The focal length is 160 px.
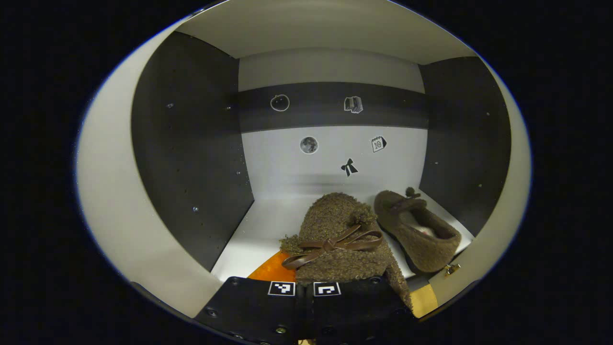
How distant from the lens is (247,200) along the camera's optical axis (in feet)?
1.168

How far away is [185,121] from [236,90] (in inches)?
7.99

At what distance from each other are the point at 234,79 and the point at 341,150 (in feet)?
1.040

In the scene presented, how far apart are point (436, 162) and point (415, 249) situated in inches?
11.11

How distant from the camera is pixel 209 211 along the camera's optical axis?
197 mm

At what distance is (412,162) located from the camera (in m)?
0.350

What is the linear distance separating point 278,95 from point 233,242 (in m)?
0.363

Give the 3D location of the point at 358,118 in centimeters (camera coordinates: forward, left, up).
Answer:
(31.2, -11.8, 14.7)

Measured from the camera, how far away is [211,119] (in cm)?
20.4

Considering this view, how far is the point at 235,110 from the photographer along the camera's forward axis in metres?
0.291

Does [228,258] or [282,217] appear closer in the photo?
[228,258]

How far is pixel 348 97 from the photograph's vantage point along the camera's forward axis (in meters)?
0.295

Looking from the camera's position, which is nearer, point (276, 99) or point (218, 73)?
point (218, 73)

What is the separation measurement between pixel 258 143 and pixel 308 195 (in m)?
0.188

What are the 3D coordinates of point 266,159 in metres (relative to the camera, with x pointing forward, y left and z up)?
(0.346, 0.095, 0.041)

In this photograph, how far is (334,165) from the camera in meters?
0.352

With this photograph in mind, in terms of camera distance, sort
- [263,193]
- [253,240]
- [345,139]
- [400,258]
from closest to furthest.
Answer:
[400,258], [253,240], [345,139], [263,193]

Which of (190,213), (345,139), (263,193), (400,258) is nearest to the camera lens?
(190,213)

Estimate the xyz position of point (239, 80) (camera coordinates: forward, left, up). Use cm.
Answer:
(27.2, 16.1, 25.7)

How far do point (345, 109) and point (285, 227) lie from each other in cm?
32.1

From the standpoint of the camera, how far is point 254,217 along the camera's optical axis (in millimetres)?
339

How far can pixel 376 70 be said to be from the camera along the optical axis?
26.2cm

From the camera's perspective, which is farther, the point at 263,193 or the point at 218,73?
the point at 263,193
